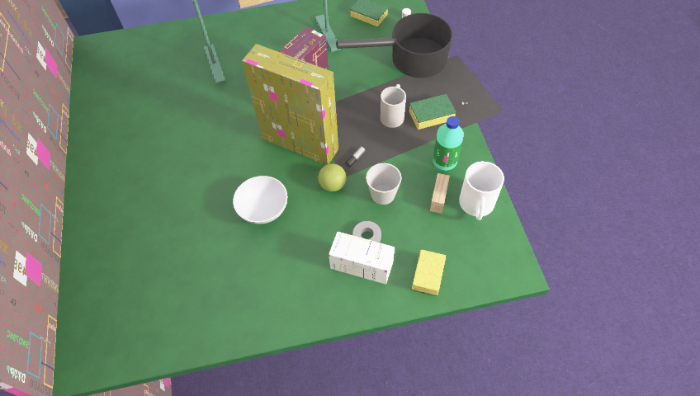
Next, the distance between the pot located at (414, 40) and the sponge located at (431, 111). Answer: around 0.31 metres
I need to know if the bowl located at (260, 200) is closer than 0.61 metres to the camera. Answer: no
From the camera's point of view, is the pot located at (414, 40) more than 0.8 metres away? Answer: yes
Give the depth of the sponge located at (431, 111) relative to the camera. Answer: around 1.53 metres
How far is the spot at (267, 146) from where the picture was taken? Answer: around 1.53 metres
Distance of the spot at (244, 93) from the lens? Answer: around 1.63 metres
